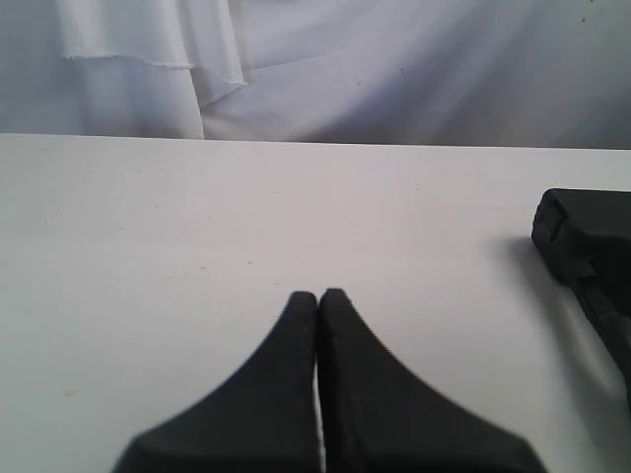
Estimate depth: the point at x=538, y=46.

Its depth is about 79.4cm.

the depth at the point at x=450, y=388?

Close to 33.0cm.

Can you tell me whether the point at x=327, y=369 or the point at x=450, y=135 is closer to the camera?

Looks like the point at x=327, y=369.

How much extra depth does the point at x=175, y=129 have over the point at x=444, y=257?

by 43.0cm

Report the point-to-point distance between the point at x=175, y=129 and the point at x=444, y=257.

~60.1cm

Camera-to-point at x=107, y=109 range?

Its depth is about 88.3cm.

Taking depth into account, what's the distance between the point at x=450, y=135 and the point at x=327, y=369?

84.6cm or so.

